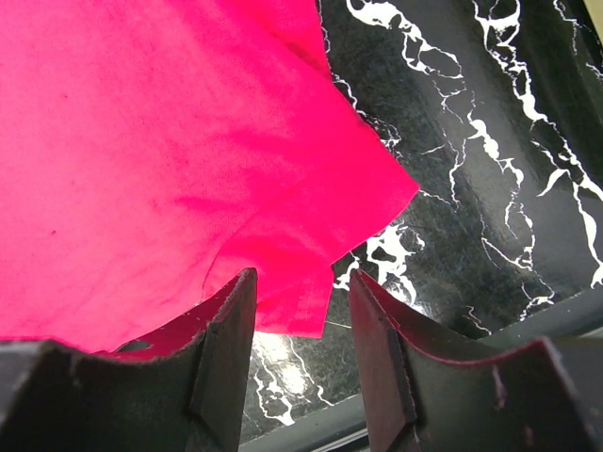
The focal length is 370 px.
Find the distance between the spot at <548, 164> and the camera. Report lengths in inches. about 9.5 inches
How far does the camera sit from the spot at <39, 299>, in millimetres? about 291 millimetres
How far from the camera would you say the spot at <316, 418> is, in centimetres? about 29.2 centimetres
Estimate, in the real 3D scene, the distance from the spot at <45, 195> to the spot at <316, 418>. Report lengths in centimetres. about 27.0 centimetres
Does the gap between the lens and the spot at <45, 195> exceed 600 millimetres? no
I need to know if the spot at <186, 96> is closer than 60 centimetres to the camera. yes
